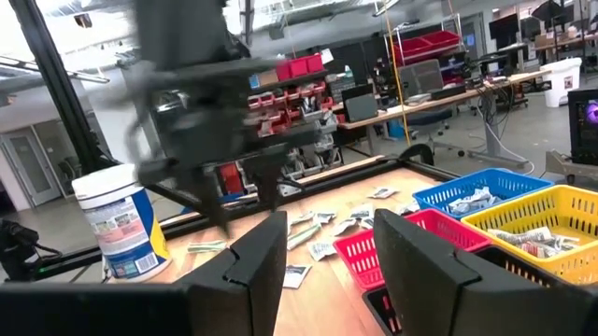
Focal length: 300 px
To bring the tool in line with the yellow tray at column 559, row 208, nudge it right.
To bring the tool in line with the white packet at column 295, row 272, nudge it left.
Aiming the end effector at the white packet at column 295, row 272 requires, in the camera image, a move down.
